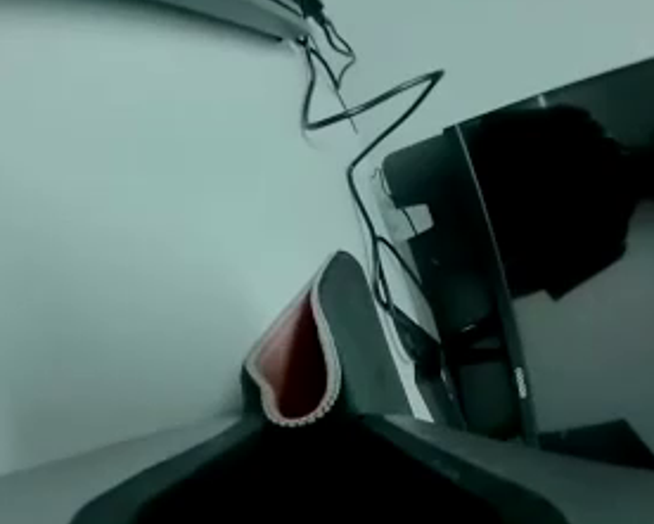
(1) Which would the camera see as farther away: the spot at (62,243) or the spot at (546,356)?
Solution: The spot at (546,356) lies farther out.
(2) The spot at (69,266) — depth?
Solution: That's 76 millimetres.
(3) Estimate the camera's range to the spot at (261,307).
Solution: Somewhere near 149 millimetres.
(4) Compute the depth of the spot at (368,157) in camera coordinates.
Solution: It's roughly 480 millimetres from the lens.
